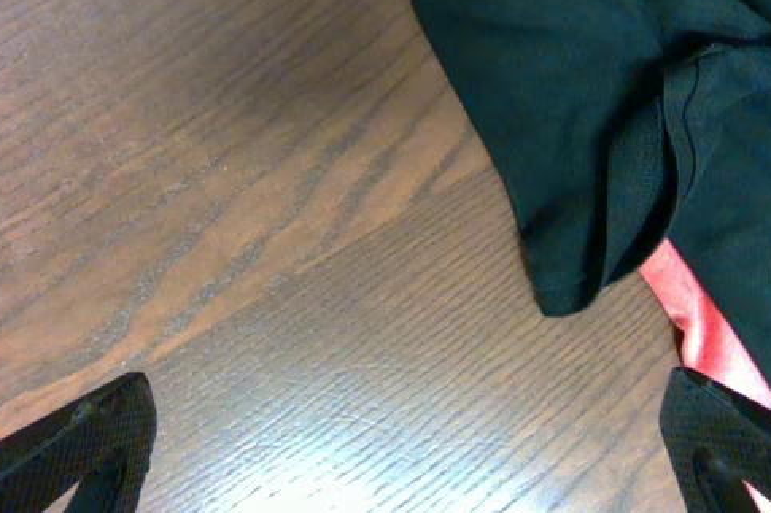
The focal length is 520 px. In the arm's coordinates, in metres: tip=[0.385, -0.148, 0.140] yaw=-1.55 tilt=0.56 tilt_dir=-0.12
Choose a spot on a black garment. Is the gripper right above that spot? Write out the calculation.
Black garment: at (682, 73)
Spot straight below the gripper: (377, 339)
Error right in the picture: about 0.139 m
Error up in the picture: about 0.122 m
Picture right, in the arm's axes = (cos(yaw), sin(yaw)) = (cos(-1.55), sin(-1.55)) = (0.021, -1.000)
Picture up, in the arm's axes = (-sin(yaw), cos(yaw)) = (1.000, 0.021)
Move = error right * picture right + error up * picture up = 0.139 * (0.021, -1.000) + 0.122 * (1.000, 0.021) = (0.125, -0.136) m
Target = tip + move = (0.385, -0.148) + (0.125, -0.136) = (0.510, -0.284) m
Length of the move = sqrt(0.125^2 + (-0.136)^2) = 0.185 m
Lined up (within 0.02 m)? 0.185 >= 0.02, so no
